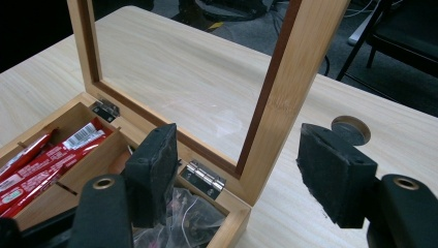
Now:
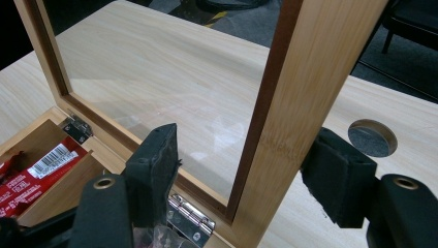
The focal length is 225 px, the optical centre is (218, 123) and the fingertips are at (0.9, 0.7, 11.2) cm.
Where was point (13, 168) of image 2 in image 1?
[50, 142]
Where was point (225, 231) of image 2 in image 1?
[234, 186]
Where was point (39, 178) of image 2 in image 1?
[73, 149]
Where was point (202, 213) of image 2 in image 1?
[216, 173]
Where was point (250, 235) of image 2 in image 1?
[254, 184]
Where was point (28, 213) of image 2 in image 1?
[67, 176]
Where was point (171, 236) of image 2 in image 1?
[188, 195]
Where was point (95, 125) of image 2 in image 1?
[124, 106]
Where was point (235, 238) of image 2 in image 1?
[241, 190]
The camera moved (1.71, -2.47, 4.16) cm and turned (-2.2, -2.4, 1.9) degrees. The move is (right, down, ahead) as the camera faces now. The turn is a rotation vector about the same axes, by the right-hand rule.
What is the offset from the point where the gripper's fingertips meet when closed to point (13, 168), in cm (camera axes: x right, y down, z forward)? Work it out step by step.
Same point in image 1: (50, 142)
Lens distortion: small
With the camera's turn undone = (50, 142) rotated by (2.2, 2.4, -1.9) degrees = (65, 138)
Parallax in x = 65 - 13 = 52 px
Pixels from centre = 65 - 218 = -153 px
Depth = (focal length · move right - pixels from centre · move ahead) / parallax = (225 · 1.71 - (-153) · 4.16) / 52 = (384.75 - (-636.48)) / 52 = 1021.23 / 52 = 19.6 cm
Right of the camera ≈ -18.0 cm
Down from the camera ≈ 4.0 cm
From the fingertips = (right, down, depth) - fingertips = (-18.0, 4.0, 19.6) - (0.9, 0.7, 11.2) = (-18.9, 3.3, 8.4) cm
Between the fingers? no
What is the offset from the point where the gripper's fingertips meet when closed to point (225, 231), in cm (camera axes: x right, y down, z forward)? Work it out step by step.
Same point in image 1: (234, 186)
Lens distortion: small
With the camera's turn undone = (234, 186) rotated by (2.2, 2.4, -1.9) degrees = (245, 176)
Parallax in y = 176 - 231 = -55 px
Pixels from centre = 176 - 123 = 53 px
Depth = (focal length · move down - pixels from centre · move ahead) / parallax = (225 · (-2.47) - 53 · 4.16) / (-55) = (-555.75 - 220.48) / (-55) = -776.23 / (-55) = 14.1 cm
Right of the camera = (x - centre x) · depth / focal length = (225 - 218) · 14.1 / 225 = 0.4 cm
Down from the camera = (y - centre y) · depth / focal length = (231 - 123) · 14.1 / 225 = 6.8 cm
From the fingertips = (right, down, depth) - fingertips = (0.4, 6.8, 14.1) - (0.9, 0.7, 11.2) = (-0.5, 6.1, 2.9) cm
Between the fingers? no
